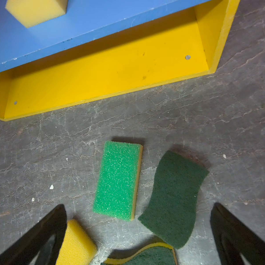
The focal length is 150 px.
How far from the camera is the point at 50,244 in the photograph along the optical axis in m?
0.08

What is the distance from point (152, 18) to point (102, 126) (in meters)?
0.20

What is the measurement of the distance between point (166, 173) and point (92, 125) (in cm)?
17.9

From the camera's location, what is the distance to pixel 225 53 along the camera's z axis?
0.884 feet

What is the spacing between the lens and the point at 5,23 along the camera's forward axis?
0.24 metres

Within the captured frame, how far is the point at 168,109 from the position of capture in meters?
0.28

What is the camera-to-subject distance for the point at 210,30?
0.22m

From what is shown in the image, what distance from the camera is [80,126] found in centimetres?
32.6

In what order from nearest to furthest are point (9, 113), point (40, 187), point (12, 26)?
point (12, 26), point (40, 187), point (9, 113)

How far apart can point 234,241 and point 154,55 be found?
0.30m

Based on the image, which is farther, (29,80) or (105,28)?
(29,80)

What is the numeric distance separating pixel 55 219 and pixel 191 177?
18.3 centimetres

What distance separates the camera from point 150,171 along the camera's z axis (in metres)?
0.26

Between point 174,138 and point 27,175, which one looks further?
point 27,175

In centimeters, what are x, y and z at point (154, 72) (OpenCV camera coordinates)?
(4.4, -11.0, 29.0)

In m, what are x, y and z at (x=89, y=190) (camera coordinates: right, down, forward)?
(-0.079, 0.102, 0.283)

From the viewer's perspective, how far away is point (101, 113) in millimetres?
318
